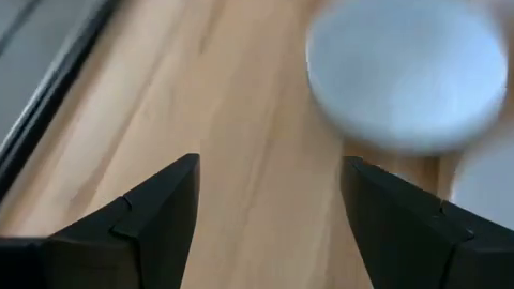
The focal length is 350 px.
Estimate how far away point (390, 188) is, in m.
0.081
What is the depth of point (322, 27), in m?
0.338
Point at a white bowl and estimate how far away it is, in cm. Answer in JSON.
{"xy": [408, 54], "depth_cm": 33.5}
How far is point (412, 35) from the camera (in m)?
0.340
